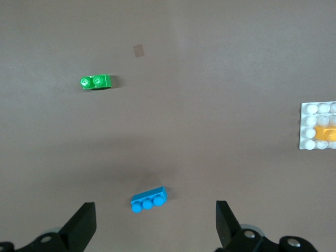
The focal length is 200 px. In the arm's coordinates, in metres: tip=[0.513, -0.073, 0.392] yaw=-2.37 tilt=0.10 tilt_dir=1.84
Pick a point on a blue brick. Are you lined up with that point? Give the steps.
Blue brick: at (150, 199)
Where the gripper would land: (173, 124)
Gap right in the image ≈ -0.066 m
Gap up in the image ≈ -0.197 m
Image right, in the arm's axes = (cos(yaw), sin(yaw)) = (cos(-2.37), sin(-2.37)) = (-0.717, -0.697)
Image up, in the arm's axes = (-sin(yaw), cos(yaw)) = (0.697, -0.717)
Move = gap right × image right + gap up × image up = -0.066 × (-0.717, -0.697) + (-0.197) × (0.697, -0.717) = (-0.090, 0.187) m
Goal = tip + move = (0.513, -0.073) + (-0.090, 0.187) = (0.423, 0.114) m
Length of the move = √((-0.090)² + 0.187²) = 0.208 m
Lined up (within 0.02 m)? 0.208 ≥ 0.02, so no
